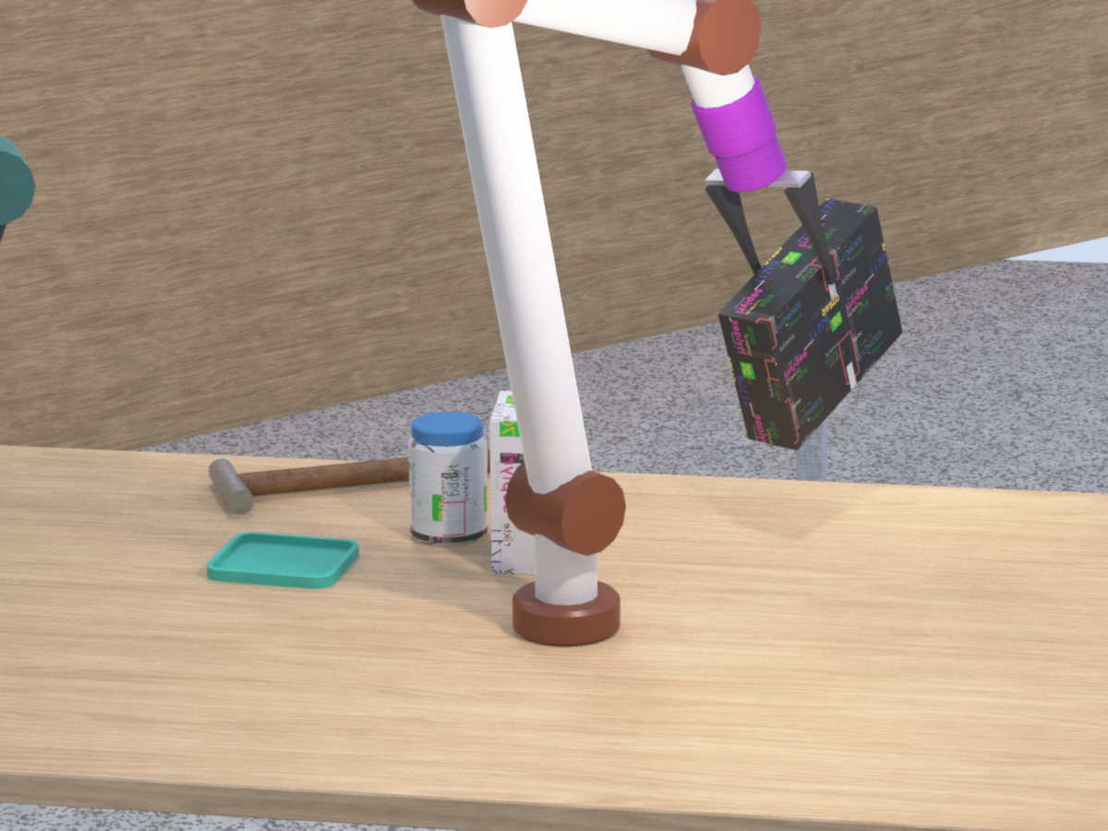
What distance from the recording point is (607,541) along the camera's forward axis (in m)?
3.473

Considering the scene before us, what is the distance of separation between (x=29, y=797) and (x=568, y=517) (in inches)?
22.45

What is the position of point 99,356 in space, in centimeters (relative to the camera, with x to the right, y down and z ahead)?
(-84.8, -10.9, 690.7)

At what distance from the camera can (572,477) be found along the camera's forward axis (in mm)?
3445

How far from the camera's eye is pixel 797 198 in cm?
351.7

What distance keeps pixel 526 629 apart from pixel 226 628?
0.952 feet

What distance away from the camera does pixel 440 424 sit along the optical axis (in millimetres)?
3735

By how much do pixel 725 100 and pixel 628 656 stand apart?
53.0 centimetres

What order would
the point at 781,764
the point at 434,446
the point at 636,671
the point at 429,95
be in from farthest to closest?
the point at 429,95 > the point at 434,446 > the point at 636,671 > the point at 781,764

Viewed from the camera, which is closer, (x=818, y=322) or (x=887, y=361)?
(x=818, y=322)

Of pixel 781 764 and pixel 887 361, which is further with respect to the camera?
pixel 887 361

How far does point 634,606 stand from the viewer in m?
3.580

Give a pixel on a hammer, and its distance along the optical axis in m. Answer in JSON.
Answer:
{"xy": [303, 478], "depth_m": 3.902}

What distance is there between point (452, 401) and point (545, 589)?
12.458 ft

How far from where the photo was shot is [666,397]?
7286 millimetres

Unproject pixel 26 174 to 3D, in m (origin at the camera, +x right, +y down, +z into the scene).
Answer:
(-0.533, -0.243, 3.741)

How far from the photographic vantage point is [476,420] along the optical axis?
3.746 meters

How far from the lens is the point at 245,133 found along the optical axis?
6.979 metres

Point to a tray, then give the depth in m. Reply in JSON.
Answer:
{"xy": [283, 560], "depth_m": 3.703}
